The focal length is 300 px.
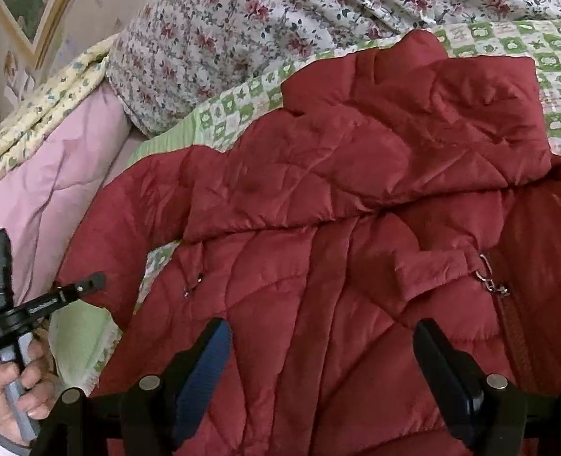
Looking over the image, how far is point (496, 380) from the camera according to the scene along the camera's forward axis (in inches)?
2.32

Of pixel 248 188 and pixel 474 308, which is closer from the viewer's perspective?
pixel 474 308

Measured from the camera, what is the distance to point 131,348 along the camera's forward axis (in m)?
0.30

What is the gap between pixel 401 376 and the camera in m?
0.14

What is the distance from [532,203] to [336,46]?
44.1 centimetres

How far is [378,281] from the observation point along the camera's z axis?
0.640 ft

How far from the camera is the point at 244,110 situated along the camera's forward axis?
58.1 centimetres

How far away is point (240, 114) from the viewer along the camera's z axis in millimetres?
590

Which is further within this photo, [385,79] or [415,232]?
[385,79]

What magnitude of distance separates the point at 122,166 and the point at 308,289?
2.586 ft

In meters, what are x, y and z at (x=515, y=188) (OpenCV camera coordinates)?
(0.171, -0.032, 0.170)

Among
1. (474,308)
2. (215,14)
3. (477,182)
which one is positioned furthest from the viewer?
(215,14)

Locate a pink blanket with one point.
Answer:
(56, 181)

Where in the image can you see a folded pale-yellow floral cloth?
(36,112)

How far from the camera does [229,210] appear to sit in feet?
1.08

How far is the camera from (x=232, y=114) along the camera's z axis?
23.67 inches

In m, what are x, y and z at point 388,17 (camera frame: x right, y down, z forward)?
(0.164, -0.352, 0.381)

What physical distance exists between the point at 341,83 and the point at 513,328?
1.227 feet

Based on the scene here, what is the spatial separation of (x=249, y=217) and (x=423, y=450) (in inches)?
9.98
